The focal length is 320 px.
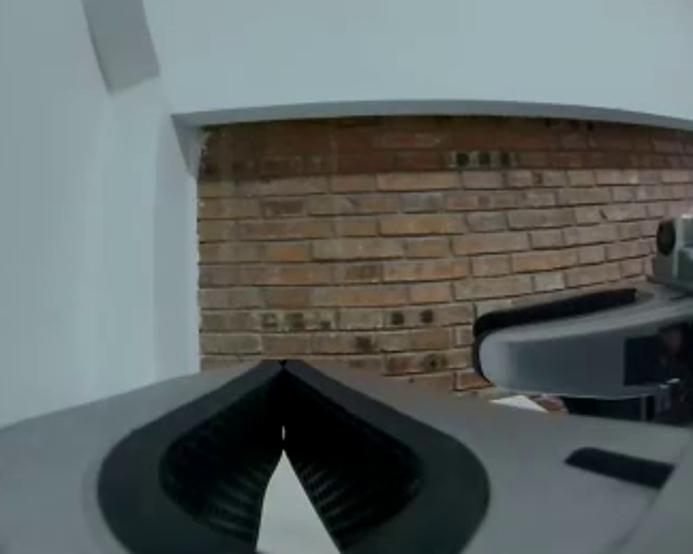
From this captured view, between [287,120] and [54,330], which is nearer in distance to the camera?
[54,330]

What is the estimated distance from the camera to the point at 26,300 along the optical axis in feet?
1.222

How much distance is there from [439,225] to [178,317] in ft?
2.248

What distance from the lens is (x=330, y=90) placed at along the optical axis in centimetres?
64.4

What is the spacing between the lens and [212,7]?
58.0cm

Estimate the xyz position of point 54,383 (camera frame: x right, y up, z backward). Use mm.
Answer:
(-502, -225, -437)

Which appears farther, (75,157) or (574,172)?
(574,172)

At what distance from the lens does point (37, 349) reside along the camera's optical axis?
39.8 centimetres

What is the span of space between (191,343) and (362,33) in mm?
883

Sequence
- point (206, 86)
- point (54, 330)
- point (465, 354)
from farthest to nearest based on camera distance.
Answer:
1. point (465, 354)
2. point (206, 86)
3. point (54, 330)

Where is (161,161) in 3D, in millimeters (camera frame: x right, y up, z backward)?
(-394, 239, -581)

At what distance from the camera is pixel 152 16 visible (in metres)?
0.461

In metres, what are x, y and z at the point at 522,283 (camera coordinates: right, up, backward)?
(0.484, -0.031, -0.876)

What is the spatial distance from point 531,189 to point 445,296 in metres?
0.397

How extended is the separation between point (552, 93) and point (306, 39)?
662 mm

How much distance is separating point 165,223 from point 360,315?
0.513m

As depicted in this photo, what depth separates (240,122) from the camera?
0.760 meters

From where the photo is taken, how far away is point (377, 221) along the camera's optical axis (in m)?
0.819

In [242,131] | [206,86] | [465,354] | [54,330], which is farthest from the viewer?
[465,354]

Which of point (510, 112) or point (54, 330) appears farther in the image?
point (510, 112)

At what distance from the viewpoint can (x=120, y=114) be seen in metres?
0.535

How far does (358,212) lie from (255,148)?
320 mm

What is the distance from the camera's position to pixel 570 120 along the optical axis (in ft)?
2.884
